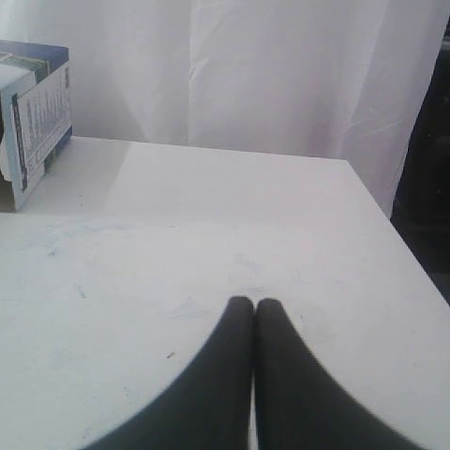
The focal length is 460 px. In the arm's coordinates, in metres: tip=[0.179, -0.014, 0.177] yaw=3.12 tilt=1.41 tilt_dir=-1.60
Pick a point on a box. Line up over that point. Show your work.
Box: at (13, 84)
Spot straight below the gripper: below the image
Error right in the image ≈ -0.233 m
Error up in the image ≈ 0.374 m
Image right, in the arm's axes = (cos(yaw), sin(yaw)) = (cos(3.12), sin(3.12)) = (-1.000, 0.022)
Image up, in the arm's axes = (-sin(yaw), cos(yaw)) = (-0.022, -1.000)
Move = error right · image right + error up · image up = -0.233 · (-1.000, 0.022) + 0.374 · (-0.022, -1.000) = (0.225, -0.379) m
Goal = tip + move = (0.179, -0.014) + (0.225, -0.379) = (0.404, -0.393) m
Distance to move = √(0.225² + (-0.379)²) = 0.441 m
Already lined up (within 0.02 m)? 0.441 ≥ 0.02, so no
